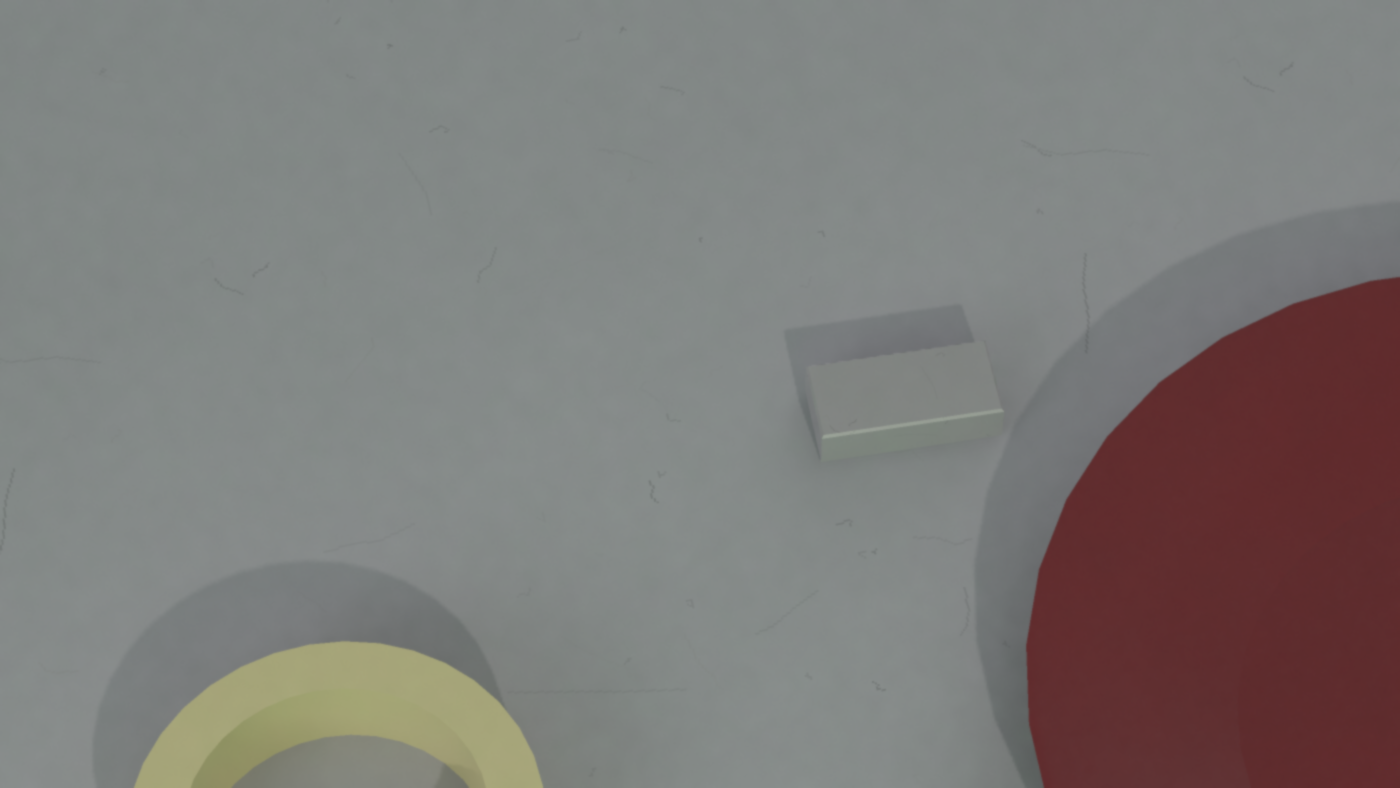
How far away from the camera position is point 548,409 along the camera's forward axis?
98.5cm

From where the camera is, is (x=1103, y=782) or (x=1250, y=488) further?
(x=1250, y=488)

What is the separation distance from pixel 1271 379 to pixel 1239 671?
84 mm

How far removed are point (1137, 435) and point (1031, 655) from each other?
7.4 centimetres

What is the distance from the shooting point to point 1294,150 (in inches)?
40.63

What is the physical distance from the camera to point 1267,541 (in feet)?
3.118

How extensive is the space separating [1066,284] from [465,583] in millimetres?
190

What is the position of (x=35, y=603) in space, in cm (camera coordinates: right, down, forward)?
(-17.5, 5.5, 95.3)

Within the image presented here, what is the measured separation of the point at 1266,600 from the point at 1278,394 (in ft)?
0.190

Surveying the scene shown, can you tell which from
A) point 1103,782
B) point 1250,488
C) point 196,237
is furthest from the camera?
point 196,237

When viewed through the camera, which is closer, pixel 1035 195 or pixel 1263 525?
pixel 1263 525

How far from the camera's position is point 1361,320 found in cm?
97.2

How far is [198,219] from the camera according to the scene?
1023 millimetres

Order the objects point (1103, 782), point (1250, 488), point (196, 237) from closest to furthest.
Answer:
point (1103, 782), point (1250, 488), point (196, 237)

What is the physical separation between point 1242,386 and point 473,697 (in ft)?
0.731

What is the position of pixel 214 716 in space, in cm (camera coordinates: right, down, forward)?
(-12.2, 8.1, 90.5)

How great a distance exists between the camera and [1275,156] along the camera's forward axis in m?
1.031

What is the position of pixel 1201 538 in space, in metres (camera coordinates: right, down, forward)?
(0.131, 0.038, 0.946)

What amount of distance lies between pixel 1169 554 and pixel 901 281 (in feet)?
0.391

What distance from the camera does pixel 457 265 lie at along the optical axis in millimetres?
1013

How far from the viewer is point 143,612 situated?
951 mm

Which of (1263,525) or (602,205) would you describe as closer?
(1263,525)

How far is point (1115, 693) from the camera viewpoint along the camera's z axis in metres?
0.915
